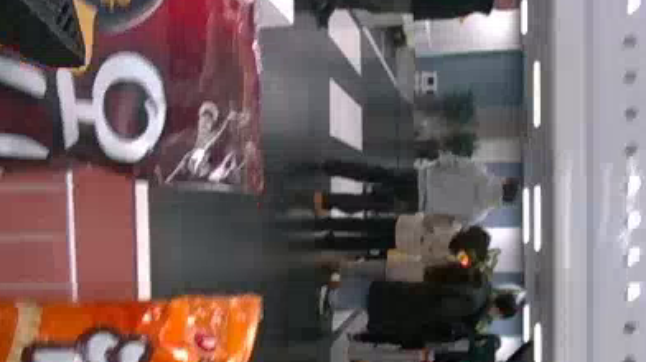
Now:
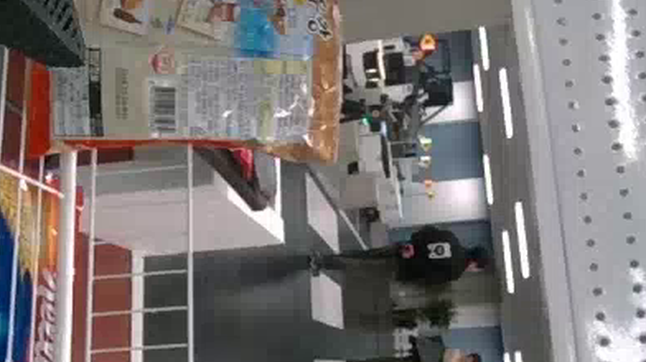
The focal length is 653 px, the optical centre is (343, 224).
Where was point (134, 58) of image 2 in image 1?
out of view
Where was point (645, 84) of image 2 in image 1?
out of view
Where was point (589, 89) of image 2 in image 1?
out of view
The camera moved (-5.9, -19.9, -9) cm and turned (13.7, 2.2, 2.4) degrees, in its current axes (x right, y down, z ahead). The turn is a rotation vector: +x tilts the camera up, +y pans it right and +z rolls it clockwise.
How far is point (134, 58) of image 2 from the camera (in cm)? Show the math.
Same point in image 1: out of view, so can't triangulate
Depth ≈ 43.3 cm
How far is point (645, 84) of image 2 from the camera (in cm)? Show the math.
Same point in image 1: out of view, so can't triangulate
Depth ≈ 44.0 cm
